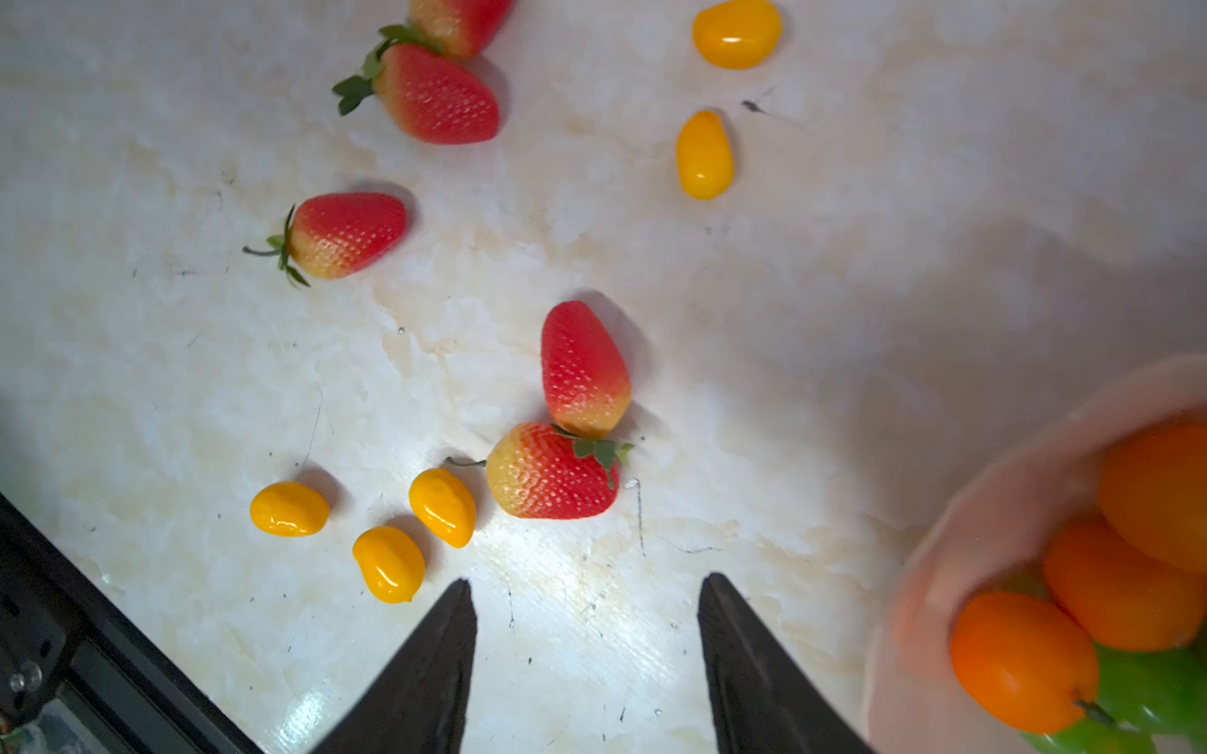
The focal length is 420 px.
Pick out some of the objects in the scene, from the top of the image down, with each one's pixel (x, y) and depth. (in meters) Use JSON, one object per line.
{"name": "yellow cherry tomato", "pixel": [732, 34], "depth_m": 0.189}
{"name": "red strawberry", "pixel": [431, 98], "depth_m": 0.197}
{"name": "yellow cherry tomato", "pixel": [705, 155], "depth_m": 0.189}
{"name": "red strawberry", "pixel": [333, 236], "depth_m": 0.206}
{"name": "red strawberry", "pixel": [586, 384], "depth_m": 0.183}
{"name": "red strawberry", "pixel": [536, 470], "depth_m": 0.184}
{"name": "yellow cherry tomato", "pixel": [441, 501], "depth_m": 0.203}
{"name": "yellow cherry tomato", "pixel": [282, 509], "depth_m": 0.213}
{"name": "yellow cherry tomato", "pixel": [392, 566], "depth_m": 0.206}
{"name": "green fruit", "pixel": [1027, 578], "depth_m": 0.168}
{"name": "orange fruit", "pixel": [1021, 658], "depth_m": 0.149}

